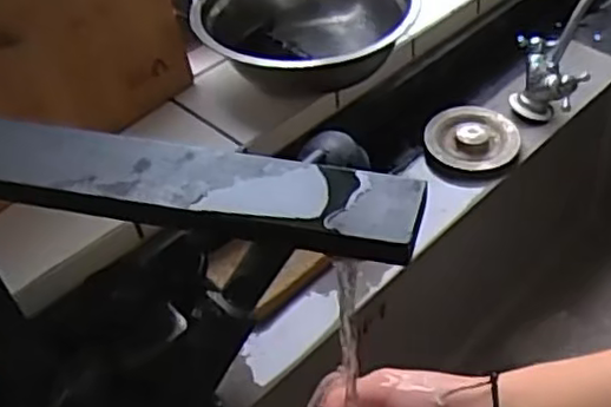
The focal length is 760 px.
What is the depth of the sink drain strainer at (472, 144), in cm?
69.6
